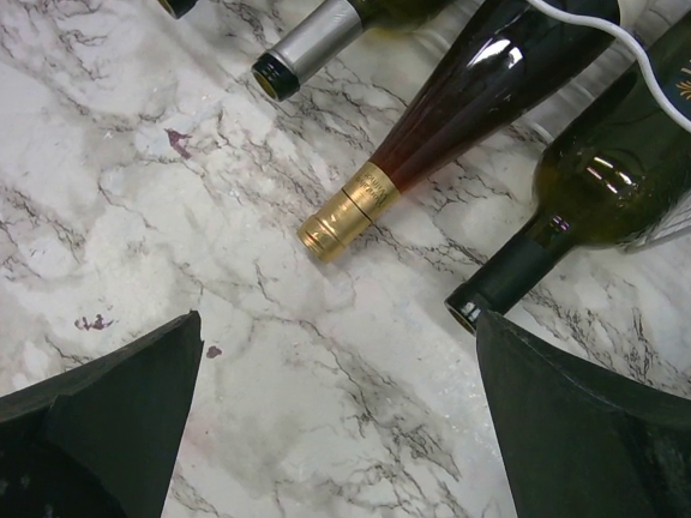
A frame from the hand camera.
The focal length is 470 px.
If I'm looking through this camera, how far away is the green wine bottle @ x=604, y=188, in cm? About 24.3 centimeters
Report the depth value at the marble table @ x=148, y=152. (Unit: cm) About 32.9 centimeters
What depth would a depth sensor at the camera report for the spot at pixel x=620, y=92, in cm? About 26.2 centimeters
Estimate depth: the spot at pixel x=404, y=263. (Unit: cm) About 30.7 centimeters
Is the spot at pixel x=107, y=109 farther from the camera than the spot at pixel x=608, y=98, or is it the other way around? The spot at pixel x=107, y=109
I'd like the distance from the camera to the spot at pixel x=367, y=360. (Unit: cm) About 29.6 centimeters
